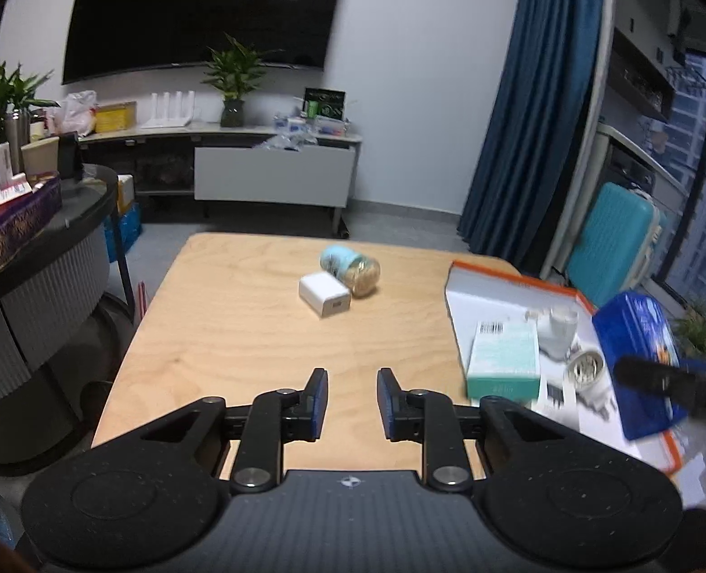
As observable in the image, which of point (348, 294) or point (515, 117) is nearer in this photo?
point (348, 294)

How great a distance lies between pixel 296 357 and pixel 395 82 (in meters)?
1.556

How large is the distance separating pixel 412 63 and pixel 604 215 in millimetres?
1151

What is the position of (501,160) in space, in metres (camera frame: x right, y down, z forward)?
(0.686, -0.594, 1.390)

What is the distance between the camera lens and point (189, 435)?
0.072 meters

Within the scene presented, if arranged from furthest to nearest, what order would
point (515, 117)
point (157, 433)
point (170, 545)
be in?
point (515, 117)
point (157, 433)
point (170, 545)

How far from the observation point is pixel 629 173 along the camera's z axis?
51.06 inches

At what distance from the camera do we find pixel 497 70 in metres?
1.379

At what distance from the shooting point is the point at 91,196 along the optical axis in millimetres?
436

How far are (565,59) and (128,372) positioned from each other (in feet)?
5.288

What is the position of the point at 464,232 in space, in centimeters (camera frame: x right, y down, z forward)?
(58.8, -29.2, 171.3)

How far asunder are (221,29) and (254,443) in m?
1.639

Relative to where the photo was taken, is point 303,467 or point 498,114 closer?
point 303,467

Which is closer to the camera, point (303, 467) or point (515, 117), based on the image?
point (303, 467)

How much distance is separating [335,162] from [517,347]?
3.393 feet

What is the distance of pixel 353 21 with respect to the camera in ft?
4.005

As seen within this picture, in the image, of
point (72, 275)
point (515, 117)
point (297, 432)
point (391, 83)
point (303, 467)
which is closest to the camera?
point (297, 432)

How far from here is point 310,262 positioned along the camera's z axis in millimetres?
465

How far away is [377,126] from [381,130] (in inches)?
1.25

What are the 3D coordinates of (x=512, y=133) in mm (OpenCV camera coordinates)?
(713, -693, 1284)

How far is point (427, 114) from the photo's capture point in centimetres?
152.2

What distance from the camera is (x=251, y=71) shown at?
1.139 meters

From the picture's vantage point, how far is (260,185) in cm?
116.3
